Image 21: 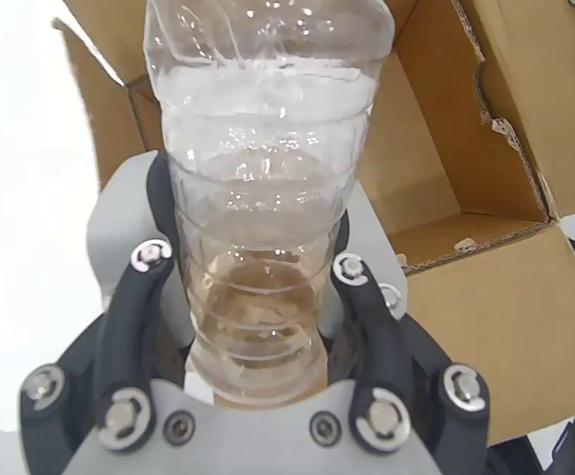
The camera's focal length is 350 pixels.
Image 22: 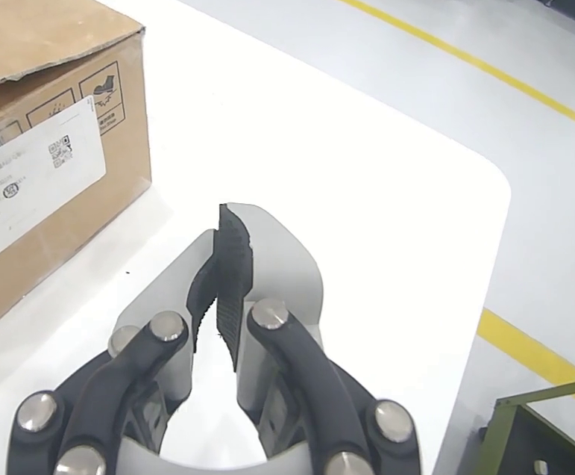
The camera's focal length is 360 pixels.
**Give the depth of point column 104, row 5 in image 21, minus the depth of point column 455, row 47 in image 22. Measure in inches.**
-71.9 in

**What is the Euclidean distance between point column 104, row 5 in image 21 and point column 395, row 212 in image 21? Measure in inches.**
Around 15.7 in

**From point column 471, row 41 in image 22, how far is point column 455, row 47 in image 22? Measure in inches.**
Around 6.8 in

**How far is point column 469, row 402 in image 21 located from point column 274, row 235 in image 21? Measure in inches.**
Around 2.1 in

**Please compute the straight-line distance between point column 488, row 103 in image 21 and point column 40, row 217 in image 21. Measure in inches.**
Around 21.7 in

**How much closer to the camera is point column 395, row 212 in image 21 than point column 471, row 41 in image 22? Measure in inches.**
66.4 in

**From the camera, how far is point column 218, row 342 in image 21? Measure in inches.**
Around 4.7 in

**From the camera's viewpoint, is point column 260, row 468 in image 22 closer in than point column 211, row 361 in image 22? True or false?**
True

